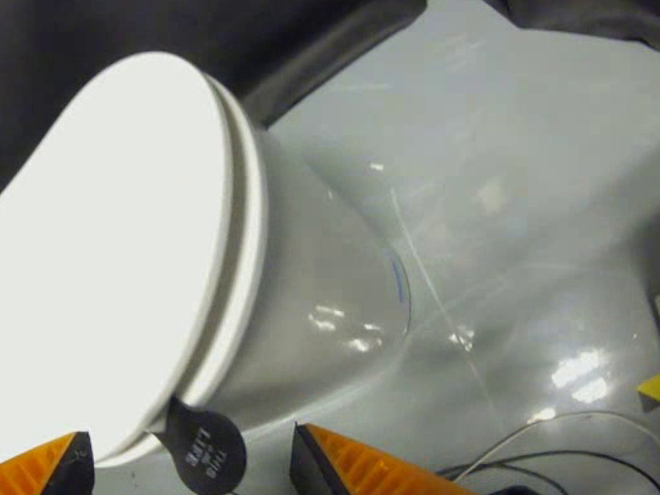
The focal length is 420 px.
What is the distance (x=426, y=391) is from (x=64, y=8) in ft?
2.460

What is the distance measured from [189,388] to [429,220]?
0.424 m

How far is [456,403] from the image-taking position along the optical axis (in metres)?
0.473

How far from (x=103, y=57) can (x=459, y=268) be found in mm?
597

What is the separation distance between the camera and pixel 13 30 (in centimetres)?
38.8

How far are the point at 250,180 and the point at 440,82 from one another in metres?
0.475

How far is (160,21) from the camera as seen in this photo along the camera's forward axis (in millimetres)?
496

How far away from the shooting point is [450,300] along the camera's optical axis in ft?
1.671

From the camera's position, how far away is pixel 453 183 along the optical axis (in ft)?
1.760

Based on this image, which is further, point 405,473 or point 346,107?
point 346,107

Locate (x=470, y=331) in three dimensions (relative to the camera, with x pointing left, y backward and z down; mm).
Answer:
(-177, -490, 110)

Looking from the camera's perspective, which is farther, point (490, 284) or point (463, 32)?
point (463, 32)

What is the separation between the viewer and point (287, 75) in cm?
65.8

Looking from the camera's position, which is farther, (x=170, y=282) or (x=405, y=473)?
(x=170, y=282)

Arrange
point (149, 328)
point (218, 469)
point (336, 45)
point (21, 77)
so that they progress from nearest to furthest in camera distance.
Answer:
point (218, 469)
point (149, 328)
point (21, 77)
point (336, 45)

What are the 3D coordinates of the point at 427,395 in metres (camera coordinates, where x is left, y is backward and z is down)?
(-0.134, -0.493, 0.204)

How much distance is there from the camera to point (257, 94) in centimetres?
67.2

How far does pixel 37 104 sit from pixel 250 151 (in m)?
0.528

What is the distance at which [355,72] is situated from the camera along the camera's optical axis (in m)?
0.636

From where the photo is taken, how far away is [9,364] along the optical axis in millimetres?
274

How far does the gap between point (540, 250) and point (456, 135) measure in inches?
8.02

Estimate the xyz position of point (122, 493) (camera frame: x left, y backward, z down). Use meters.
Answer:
(0.395, -0.678, 0.614)

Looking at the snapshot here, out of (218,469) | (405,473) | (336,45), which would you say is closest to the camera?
(405,473)
